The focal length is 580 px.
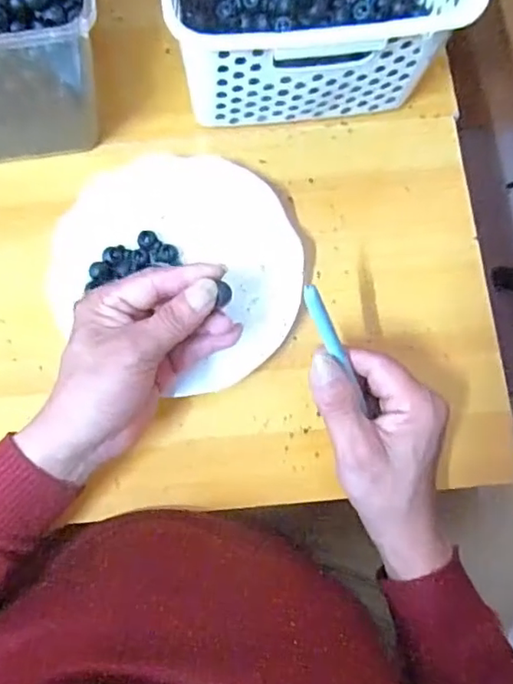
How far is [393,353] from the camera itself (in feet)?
1.48

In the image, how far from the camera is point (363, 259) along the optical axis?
0.47m

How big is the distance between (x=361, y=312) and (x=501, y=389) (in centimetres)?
11.5

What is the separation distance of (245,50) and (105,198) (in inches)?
5.68

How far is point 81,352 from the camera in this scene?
1.081 ft

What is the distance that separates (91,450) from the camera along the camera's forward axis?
0.34 m

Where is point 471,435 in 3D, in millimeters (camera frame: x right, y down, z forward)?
(157, 70, 441)

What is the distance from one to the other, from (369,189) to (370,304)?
95 millimetres

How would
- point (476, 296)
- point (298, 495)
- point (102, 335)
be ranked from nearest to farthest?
point (102, 335), point (298, 495), point (476, 296)

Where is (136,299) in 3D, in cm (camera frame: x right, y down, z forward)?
(-7.3, -2.5, 34.7)

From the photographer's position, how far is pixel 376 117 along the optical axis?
1.634 feet

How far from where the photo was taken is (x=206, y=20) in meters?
0.44

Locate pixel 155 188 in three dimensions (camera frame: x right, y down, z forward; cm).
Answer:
(-8.0, -11.9, 45.6)

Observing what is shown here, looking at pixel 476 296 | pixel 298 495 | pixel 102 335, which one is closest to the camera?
pixel 102 335

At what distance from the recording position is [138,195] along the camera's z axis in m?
0.45

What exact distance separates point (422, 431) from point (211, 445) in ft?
0.50

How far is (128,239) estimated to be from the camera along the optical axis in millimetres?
445

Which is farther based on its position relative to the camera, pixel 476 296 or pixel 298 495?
pixel 476 296

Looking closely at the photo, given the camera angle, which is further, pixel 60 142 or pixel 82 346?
pixel 60 142

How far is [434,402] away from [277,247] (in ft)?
0.55

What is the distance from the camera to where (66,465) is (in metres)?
0.33

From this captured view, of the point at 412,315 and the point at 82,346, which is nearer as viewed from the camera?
the point at 82,346

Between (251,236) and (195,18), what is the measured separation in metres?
0.16
